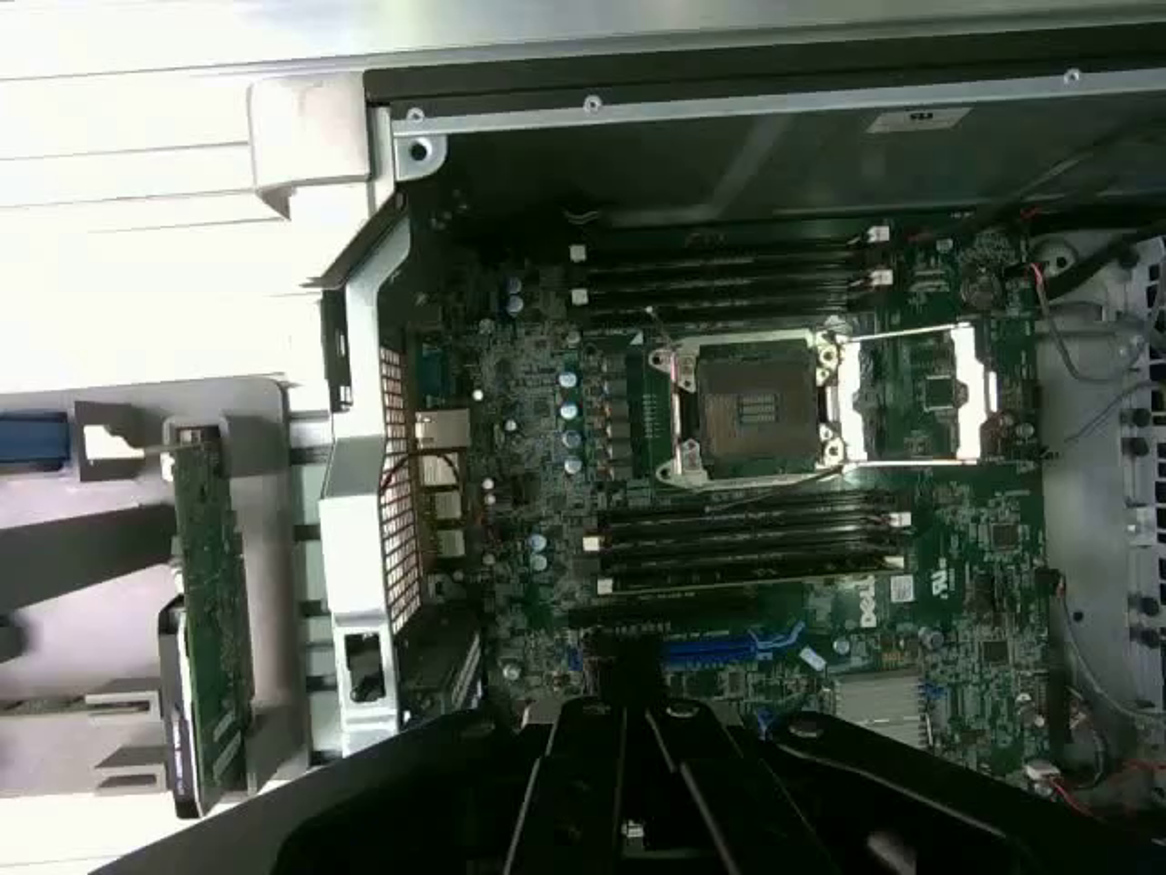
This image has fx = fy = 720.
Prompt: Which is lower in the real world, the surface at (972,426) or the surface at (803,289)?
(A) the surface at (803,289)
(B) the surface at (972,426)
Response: (A) the surface at (803,289)

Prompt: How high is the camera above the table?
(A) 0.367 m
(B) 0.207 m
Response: (A) 0.367 m

